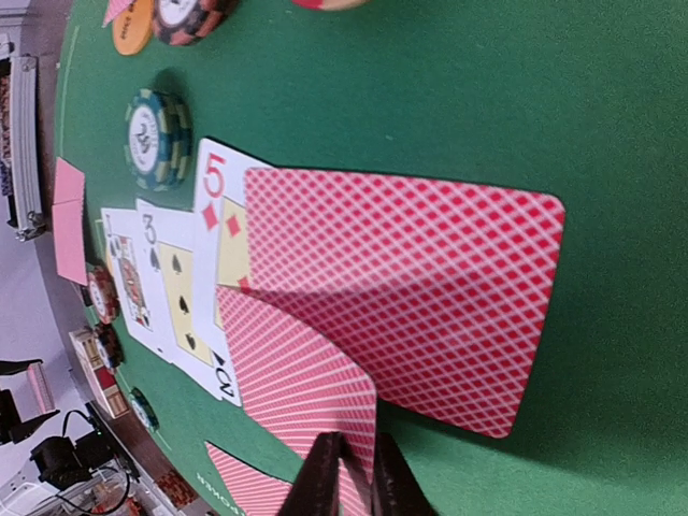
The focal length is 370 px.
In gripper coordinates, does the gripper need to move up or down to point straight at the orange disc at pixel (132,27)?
Up
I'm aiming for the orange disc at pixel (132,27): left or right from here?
Left
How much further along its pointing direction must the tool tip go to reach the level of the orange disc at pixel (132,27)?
Approx. 91 millimetres
